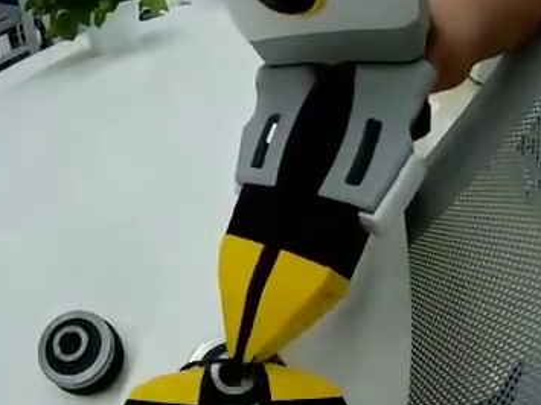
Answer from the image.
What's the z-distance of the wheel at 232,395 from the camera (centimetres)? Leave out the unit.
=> 10.9
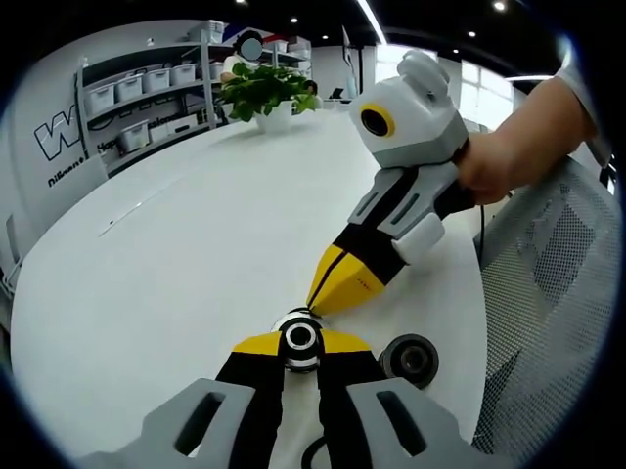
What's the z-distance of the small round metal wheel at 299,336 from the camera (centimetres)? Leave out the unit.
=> 12.4
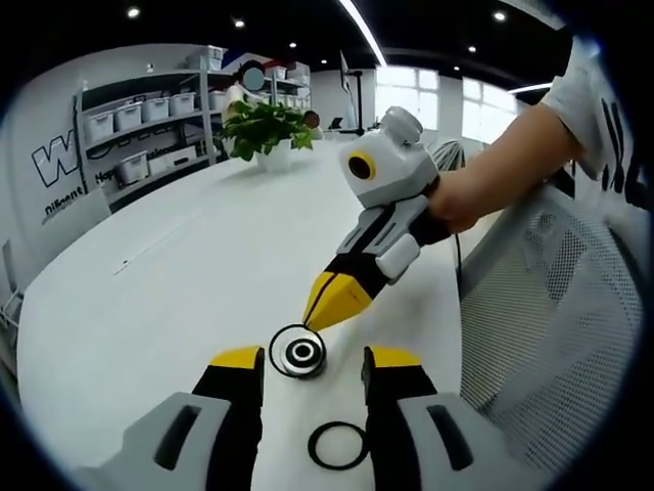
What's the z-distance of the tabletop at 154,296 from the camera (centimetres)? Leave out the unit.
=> 25.0
